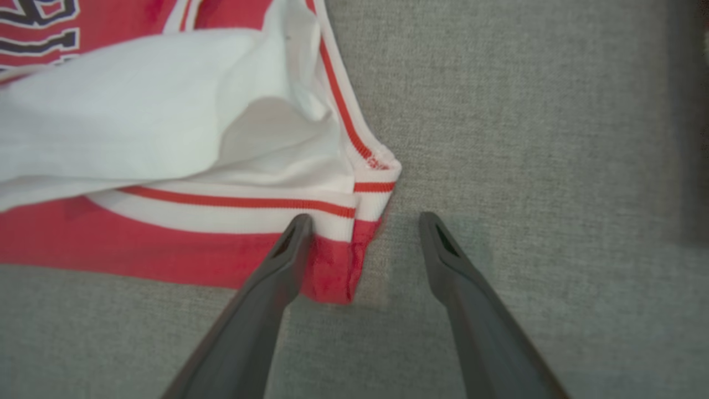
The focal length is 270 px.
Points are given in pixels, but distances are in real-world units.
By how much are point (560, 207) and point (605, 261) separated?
24mm

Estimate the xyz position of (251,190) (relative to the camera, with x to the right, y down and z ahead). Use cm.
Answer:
(-4.0, -0.3, 10.6)

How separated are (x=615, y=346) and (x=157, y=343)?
0.173 meters

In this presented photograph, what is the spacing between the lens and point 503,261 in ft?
0.312

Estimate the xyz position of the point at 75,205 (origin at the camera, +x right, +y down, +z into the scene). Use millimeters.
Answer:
(-125, 4, 117)

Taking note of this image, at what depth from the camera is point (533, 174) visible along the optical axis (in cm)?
9.7

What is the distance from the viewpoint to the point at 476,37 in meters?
0.105

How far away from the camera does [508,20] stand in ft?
0.343

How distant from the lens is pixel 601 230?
0.303 feet

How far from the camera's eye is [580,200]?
0.309ft

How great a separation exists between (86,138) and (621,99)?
20.7 centimetres

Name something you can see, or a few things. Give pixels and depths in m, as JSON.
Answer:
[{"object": "white sleeve", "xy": [165, 116], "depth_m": 0.104}]

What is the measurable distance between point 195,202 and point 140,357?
0.232 ft

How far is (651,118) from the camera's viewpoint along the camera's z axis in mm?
94

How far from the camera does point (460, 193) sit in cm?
9.9
